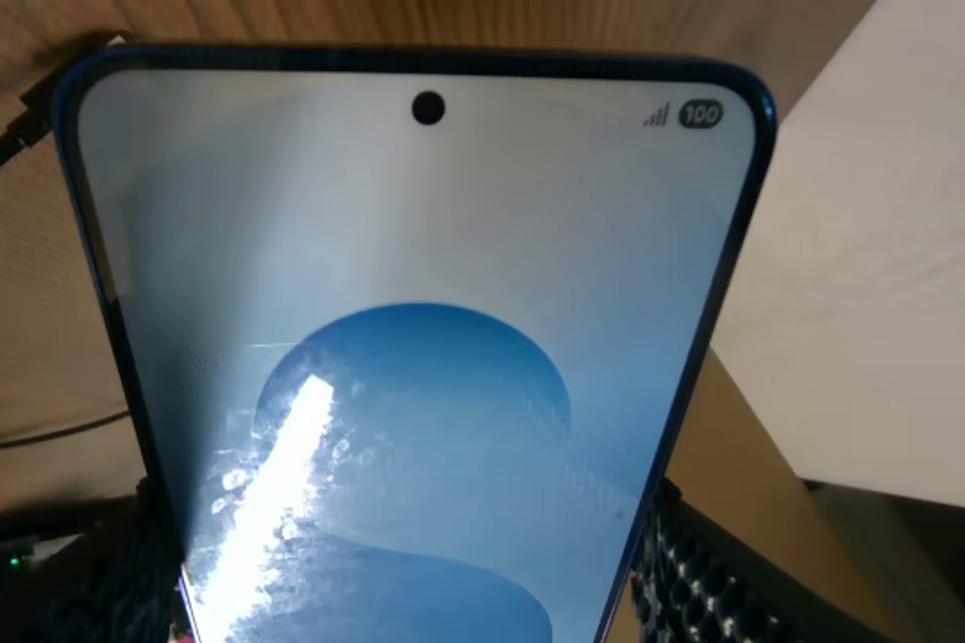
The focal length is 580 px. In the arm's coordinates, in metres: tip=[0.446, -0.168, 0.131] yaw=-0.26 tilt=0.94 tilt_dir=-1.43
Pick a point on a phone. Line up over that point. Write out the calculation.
Phone: pixel (413, 234)
Where the gripper would land: (406, 527)
Error right in the image ≈ 0.017 m
Error up in the image ≈ 0.041 m
Image right, in the arm's axes = (cos(yaw), sin(yaw)) = (cos(-0.26), sin(-0.26)) = (0.966, -0.257)
Image up, in the arm's axes = (-sin(yaw), cos(yaw)) = (0.257, 0.966)
Move = error right * image right + error up * image up = 0.017 * (0.966, -0.257) + 0.041 * (0.257, 0.966) = (0.027, 0.035) m
Goal = tip + move = (0.446, -0.168) + (0.027, 0.035) = (0.473, -0.133) m
Length of the move = sqrt(0.027^2 + 0.035^2) = 0.044 m
Lined up before the move (within 0.02 m)? 0.044 >= 0.02, so no
